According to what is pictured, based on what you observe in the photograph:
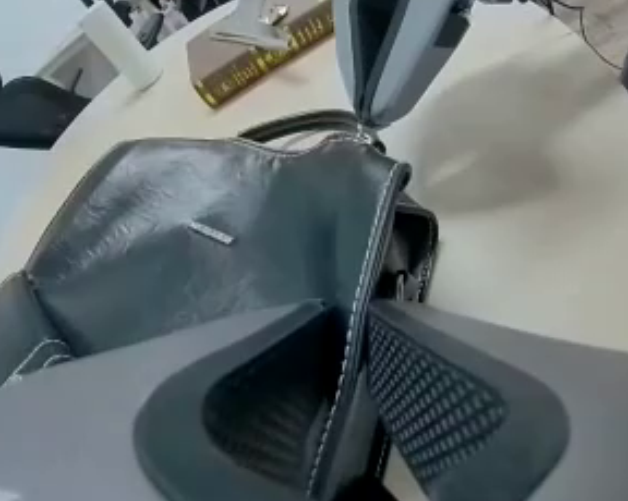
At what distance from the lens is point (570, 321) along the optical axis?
16.0 cm

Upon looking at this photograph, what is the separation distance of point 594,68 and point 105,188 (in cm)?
39.3

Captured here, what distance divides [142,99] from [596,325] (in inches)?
25.70

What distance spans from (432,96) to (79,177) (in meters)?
0.539

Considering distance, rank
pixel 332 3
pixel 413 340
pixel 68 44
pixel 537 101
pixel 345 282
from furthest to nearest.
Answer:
pixel 68 44 → pixel 332 3 → pixel 537 101 → pixel 345 282 → pixel 413 340

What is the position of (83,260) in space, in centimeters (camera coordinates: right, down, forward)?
(-13.9, 1.3, 18.5)

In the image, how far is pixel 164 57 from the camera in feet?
1.813

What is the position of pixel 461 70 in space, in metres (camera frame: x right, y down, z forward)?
(0.135, -0.158, 0.248)

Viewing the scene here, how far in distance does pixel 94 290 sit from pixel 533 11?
439 mm

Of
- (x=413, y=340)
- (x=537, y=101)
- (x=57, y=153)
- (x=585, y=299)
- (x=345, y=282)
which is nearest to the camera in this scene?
(x=413, y=340)

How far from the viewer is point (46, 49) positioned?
1.586 meters

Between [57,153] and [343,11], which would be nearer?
[343,11]

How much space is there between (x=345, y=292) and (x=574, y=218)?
15.8 centimetres

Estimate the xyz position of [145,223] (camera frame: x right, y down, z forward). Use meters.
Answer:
(-0.102, -0.012, 0.191)

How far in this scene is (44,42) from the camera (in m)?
1.569

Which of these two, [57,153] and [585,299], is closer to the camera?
[585,299]

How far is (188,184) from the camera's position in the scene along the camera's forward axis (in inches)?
7.81

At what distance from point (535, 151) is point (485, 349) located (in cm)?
18.7

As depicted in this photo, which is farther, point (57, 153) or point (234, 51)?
point (57, 153)

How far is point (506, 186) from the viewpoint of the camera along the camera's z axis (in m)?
0.200

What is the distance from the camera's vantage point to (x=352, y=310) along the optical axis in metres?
0.125

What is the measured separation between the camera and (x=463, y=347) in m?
0.084

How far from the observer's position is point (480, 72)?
237mm
